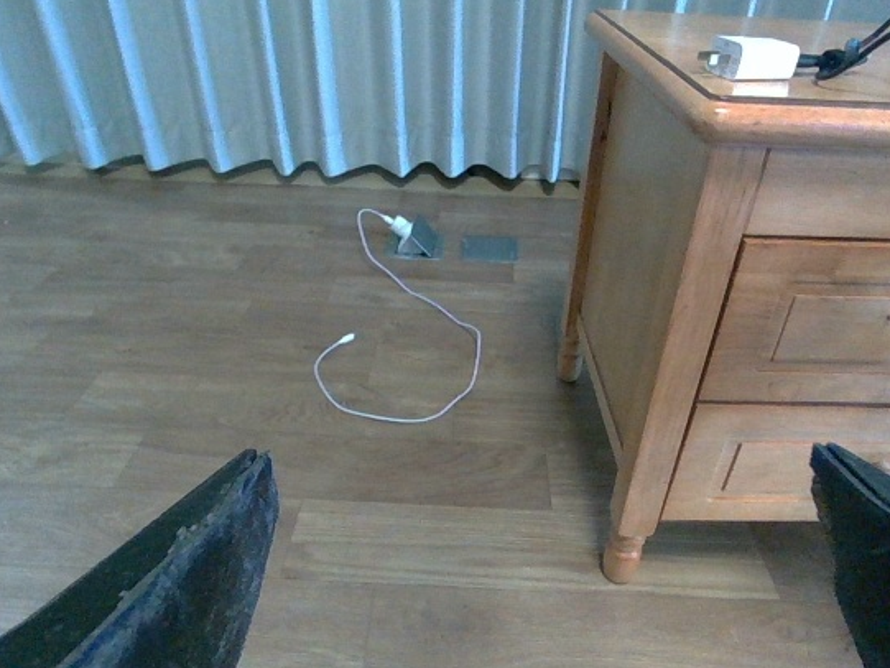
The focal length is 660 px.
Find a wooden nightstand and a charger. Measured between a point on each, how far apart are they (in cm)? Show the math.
Wooden nightstand: pixel (668, 252), depth ≈ 51.4 cm
Charger: pixel (750, 58), depth ≈ 43.7 cm
Difference across the image ≈ 12.4 cm
Depth difference = 51.4 − 43.7 = 7.7 cm
Straight-line distance = √(difference across the image² + depth difference²) = √(12.4² + 7.7²) = 14.6 cm
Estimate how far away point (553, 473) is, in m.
0.86
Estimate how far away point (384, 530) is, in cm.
77.8
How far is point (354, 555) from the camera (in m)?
0.75
